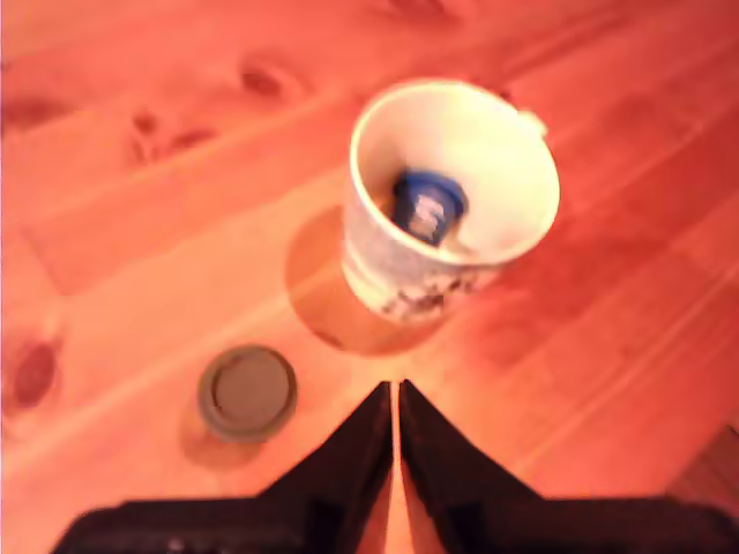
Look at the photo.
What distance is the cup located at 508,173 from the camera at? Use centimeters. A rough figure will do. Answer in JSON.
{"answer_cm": 23}
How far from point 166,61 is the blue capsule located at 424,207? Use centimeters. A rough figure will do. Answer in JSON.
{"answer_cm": 17}
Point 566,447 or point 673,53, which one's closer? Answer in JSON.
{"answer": "point 566,447"}
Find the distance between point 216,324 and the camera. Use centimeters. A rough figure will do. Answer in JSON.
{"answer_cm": 24}
